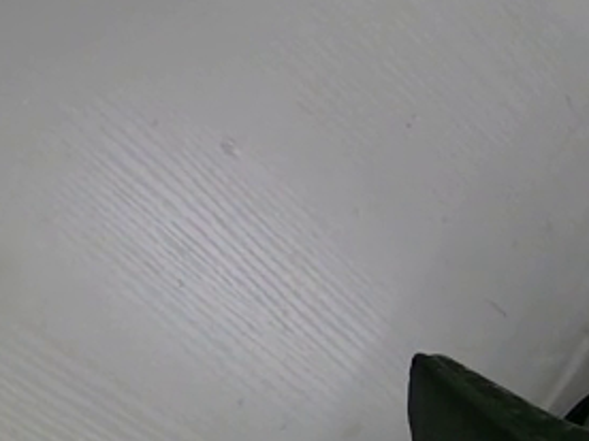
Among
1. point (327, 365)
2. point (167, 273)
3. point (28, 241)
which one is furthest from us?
point (327, 365)

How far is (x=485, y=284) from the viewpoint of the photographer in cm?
38.1

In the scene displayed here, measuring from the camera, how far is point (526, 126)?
384 mm

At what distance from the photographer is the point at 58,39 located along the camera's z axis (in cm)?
28.7

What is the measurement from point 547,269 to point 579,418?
7.1cm

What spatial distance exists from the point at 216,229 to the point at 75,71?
7.8 centimetres

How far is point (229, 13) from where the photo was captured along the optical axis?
31.6cm

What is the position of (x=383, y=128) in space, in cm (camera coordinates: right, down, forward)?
(3.5, -3.7, 35.0)

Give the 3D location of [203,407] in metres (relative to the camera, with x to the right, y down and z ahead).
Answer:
(-0.036, 0.074, 0.321)

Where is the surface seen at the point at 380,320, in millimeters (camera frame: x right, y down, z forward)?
(35, 43, 356)

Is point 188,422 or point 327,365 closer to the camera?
point 188,422

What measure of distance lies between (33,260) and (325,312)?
12.1cm

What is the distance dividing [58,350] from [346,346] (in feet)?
0.40

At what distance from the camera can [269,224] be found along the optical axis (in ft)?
1.08

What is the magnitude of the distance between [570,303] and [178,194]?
7.92 inches

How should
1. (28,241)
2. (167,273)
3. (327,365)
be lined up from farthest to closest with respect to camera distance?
(327,365) → (167,273) → (28,241)

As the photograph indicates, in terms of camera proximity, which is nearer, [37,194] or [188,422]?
[37,194]

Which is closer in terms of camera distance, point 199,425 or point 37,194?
point 37,194

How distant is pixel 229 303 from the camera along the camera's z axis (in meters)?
0.32

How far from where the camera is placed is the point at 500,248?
383 millimetres

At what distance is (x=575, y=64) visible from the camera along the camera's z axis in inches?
15.55

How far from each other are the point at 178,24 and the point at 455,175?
0.450ft

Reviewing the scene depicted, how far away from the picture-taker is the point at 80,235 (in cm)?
29.4
